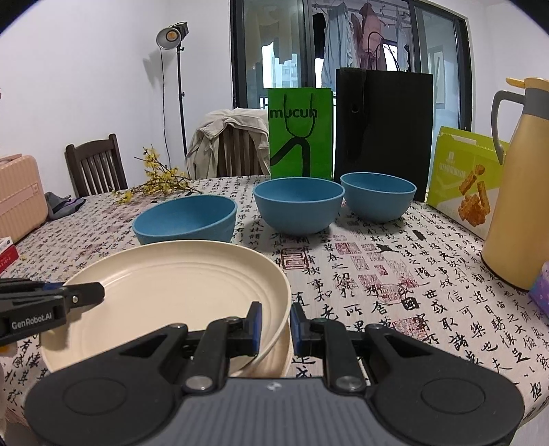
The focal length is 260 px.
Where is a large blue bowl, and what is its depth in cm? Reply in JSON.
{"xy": [294, 205], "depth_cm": 35.7}
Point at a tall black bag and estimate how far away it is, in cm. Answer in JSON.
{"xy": [384, 118], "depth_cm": 54.1}
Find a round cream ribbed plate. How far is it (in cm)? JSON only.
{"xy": [191, 282], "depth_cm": 20.8}
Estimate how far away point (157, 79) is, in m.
1.59
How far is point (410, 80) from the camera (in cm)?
46.0
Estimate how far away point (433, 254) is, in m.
0.36
